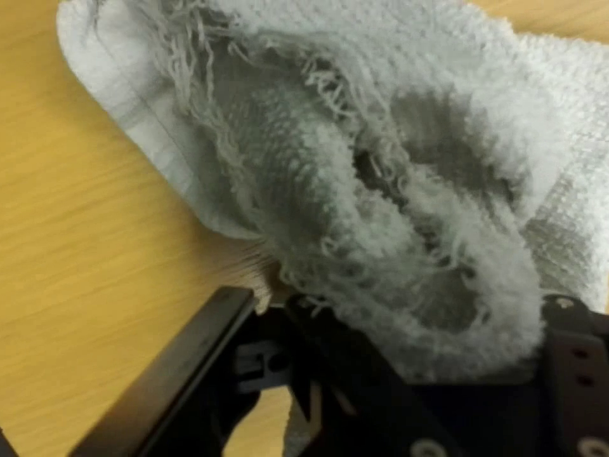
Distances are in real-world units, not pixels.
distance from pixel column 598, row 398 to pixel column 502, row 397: 17 mm
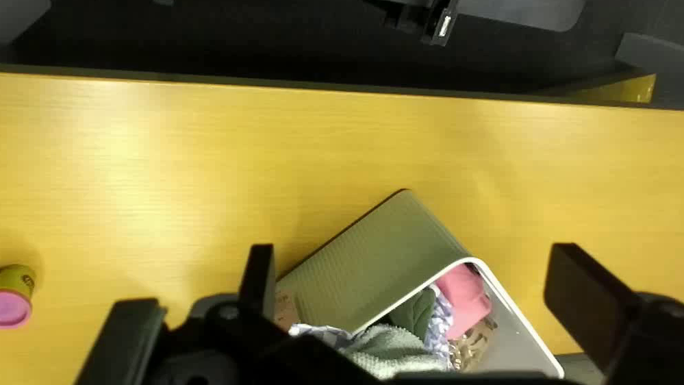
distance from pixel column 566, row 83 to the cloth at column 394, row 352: 1341 mm
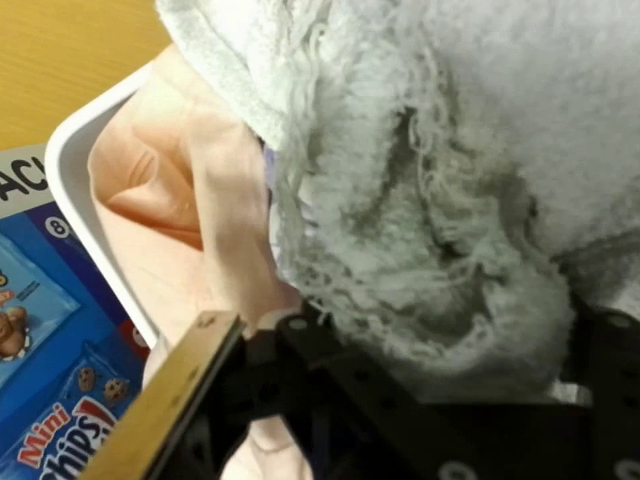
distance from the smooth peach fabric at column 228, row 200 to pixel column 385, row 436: 118 mm
